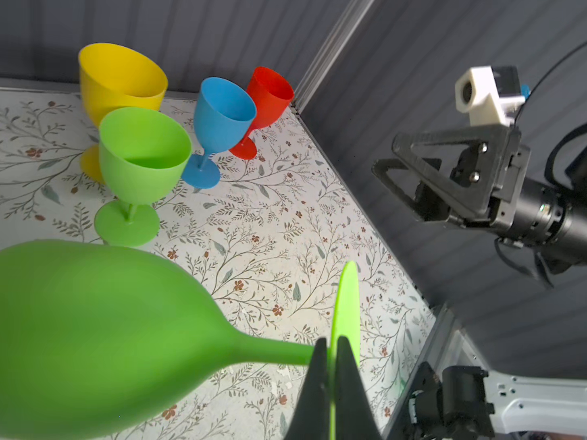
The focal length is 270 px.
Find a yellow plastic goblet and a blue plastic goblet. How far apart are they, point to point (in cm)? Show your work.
Yellow plastic goblet: at (122, 79), depth: about 35.8 cm
Blue plastic goblet: at (221, 128), depth: about 39.7 cm
Gap across the image: about 12.7 cm
Depth gap = 39.7 - 35.8 = 3.9 cm
Total distance = sqrt(gap across the image^2 + depth gap^2) = sqrt(12.7^2 + 3.9^2) = 13.3 cm
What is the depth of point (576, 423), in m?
0.36
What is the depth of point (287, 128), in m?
0.76
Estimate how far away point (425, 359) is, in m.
0.59
